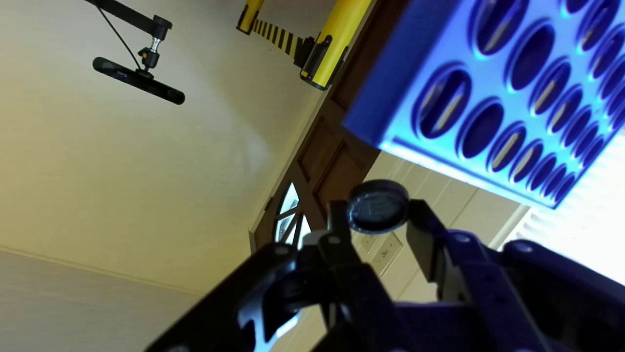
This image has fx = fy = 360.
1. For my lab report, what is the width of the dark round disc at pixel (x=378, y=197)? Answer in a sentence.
The dark round disc at pixel (x=378, y=197) is roughly 2.8 cm across.
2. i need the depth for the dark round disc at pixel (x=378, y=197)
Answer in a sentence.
The range from the camera to the dark round disc at pixel (x=378, y=197) is 16.1 cm.
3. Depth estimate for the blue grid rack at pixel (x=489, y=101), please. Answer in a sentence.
The estimated depth of the blue grid rack at pixel (x=489, y=101) from the camera is 13.6 cm.
